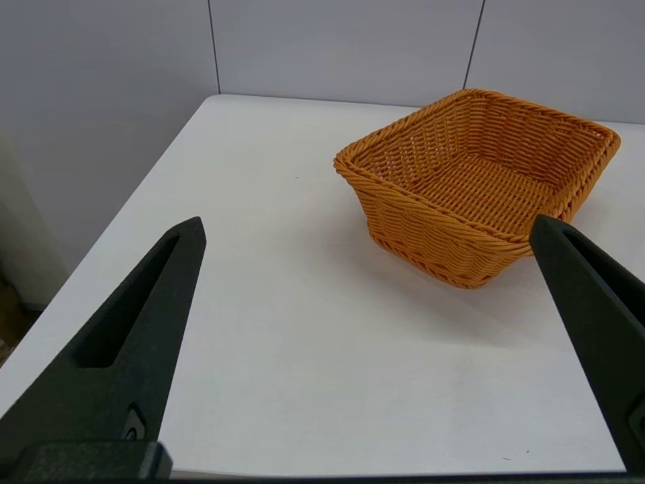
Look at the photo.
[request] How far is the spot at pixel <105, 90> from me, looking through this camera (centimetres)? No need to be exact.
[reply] 72 centimetres
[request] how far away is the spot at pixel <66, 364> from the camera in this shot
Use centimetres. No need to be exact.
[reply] 7 centimetres
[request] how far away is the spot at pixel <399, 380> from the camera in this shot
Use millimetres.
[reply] 315 millimetres
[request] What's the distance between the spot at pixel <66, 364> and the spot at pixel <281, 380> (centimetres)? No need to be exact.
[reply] 25 centimetres
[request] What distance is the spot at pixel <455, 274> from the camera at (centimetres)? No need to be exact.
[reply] 38 centimetres
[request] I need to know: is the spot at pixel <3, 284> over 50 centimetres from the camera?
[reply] yes
